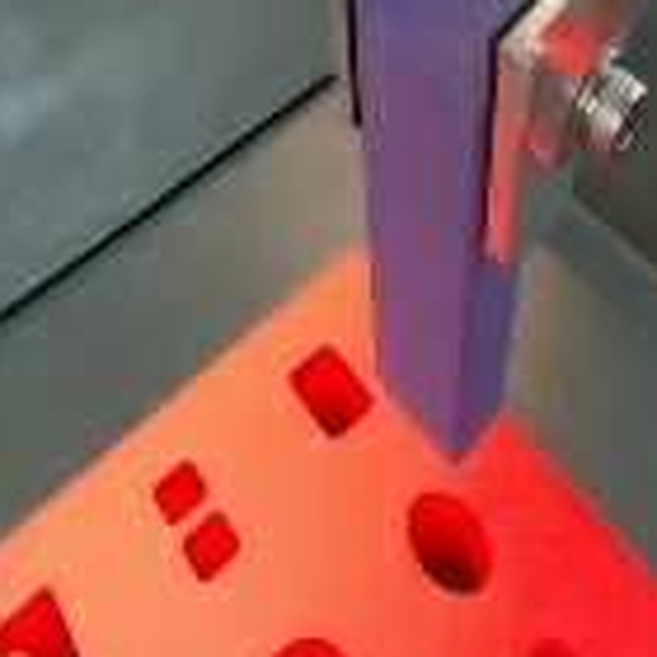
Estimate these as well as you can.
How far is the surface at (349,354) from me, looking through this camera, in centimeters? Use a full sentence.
The surface at (349,354) appears at a camera distance of 33 centimeters.
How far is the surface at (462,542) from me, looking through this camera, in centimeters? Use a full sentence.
The surface at (462,542) appears at a camera distance of 30 centimeters.
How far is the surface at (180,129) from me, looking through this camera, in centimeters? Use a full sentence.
The surface at (180,129) appears at a camera distance of 48 centimeters.
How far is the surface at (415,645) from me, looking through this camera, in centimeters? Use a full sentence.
The surface at (415,645) appears at a camera distance of 26 centimeters.
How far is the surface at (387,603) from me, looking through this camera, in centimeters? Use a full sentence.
The surface at (387,603) appears at a camera distance of 27 centimeters.
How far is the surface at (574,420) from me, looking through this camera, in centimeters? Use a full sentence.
The surface at (574,420) appears at a camera distance of 36 centimeters.
